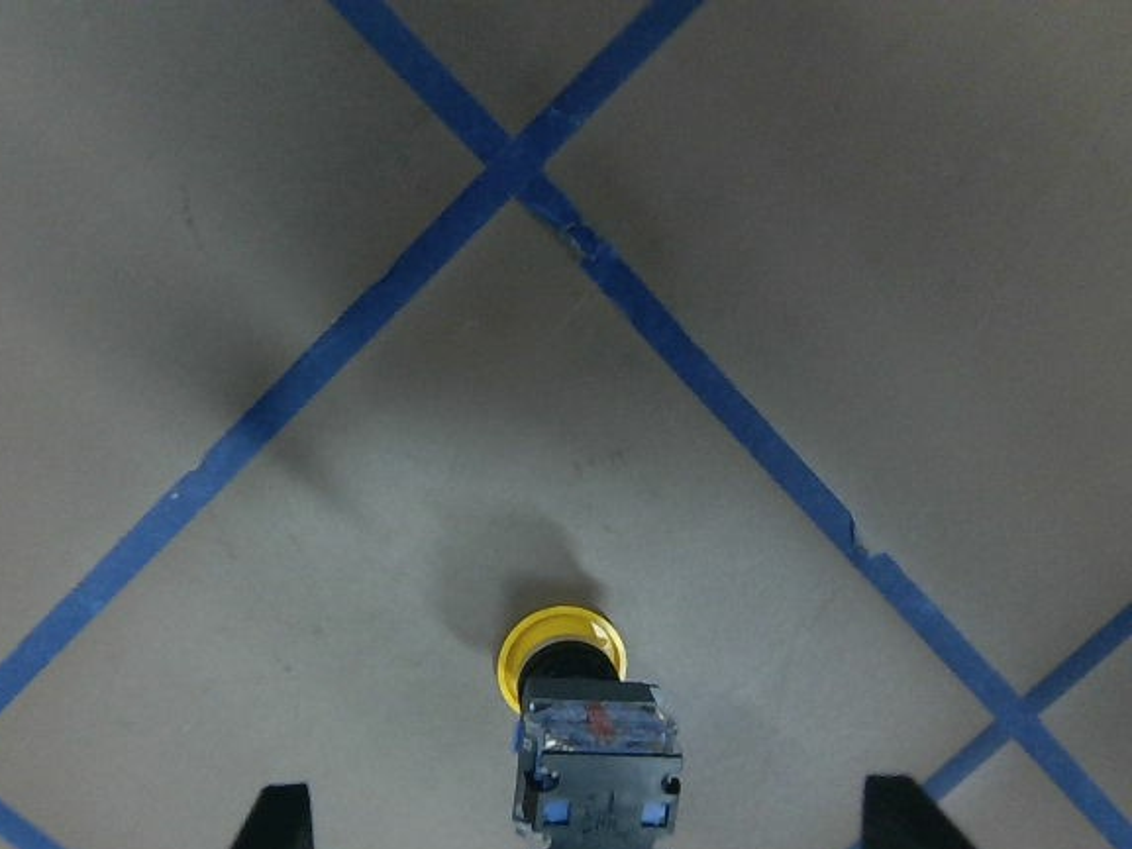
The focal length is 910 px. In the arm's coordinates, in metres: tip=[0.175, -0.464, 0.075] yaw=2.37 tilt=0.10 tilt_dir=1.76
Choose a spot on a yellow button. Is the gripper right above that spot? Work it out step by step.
Yellow button: at (552, 622)
Where the gripper would land: (542, 666)
Error right in the image ≈ 0.006 m
Error up in the image ≈ 0.001 m
Image right, in the arm's axes = (cos(yaw), sin(yaw)) = (cos(2.37), sin(2.37)) = (-0.717, 0.697)
Image up, in the arm's axes = (-sin(yaw), cos(yaw)) = (-0.697, -0.717)
Move = error right · image right + error up · image up = 0.006 · (-0.717, 0.697) + 0.001 · (-0.697, -0.717) = (-0.005, 0.003) m
Goal = tip + move = (0.175, -0.464) + (-0.005, 0.003) = (0.170, -0.461) m
Length of the move = √((-0.005)² + 0.003²) = 0.006 m
Lined up (within 0.02 m)? 0.006 < 0.02, so yes
